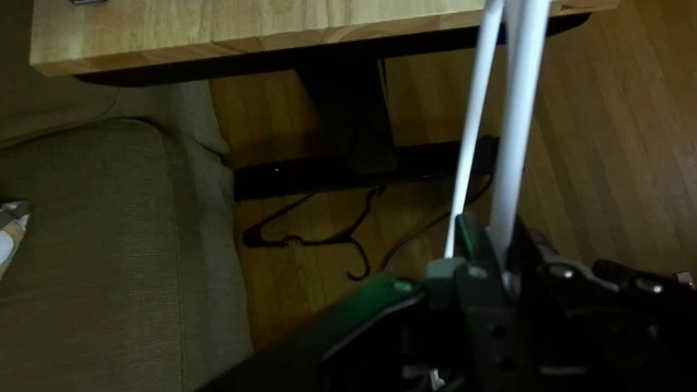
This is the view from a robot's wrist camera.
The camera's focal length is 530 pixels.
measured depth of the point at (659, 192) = 113.6 centimeters
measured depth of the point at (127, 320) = 75.1 centimeters
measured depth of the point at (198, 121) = 112.7 centimeters
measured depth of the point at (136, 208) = 80.4 centimeters
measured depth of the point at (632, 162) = 115.9 centimeters
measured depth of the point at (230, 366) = 99.2 centimeters
